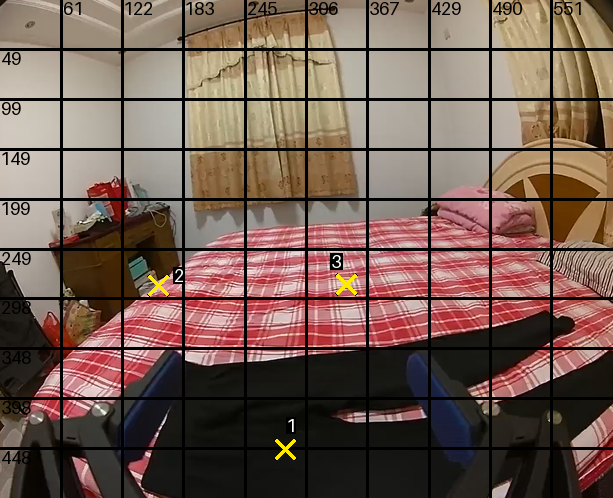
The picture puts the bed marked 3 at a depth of 78.0 cm.
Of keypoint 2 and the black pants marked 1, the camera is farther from keypoint 2.
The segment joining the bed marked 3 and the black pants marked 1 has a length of 54.7 cm.
